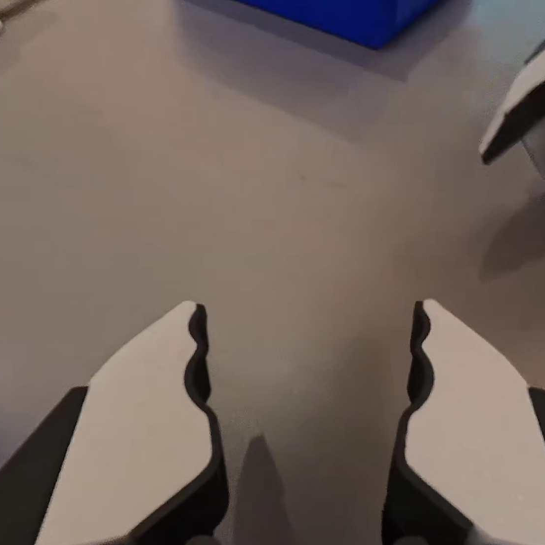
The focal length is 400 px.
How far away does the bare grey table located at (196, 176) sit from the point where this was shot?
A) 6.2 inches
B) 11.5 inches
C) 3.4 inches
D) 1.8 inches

B)

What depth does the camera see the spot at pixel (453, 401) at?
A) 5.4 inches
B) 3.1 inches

B)

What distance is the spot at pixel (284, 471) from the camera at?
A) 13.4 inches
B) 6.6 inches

B)

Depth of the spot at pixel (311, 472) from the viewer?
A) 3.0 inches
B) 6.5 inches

B)

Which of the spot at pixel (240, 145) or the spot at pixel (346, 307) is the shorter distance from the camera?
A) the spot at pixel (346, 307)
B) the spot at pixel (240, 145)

A)

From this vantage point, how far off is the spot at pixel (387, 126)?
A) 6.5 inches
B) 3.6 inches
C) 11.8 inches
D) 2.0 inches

C)

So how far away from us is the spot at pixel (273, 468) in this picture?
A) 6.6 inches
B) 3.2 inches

A)

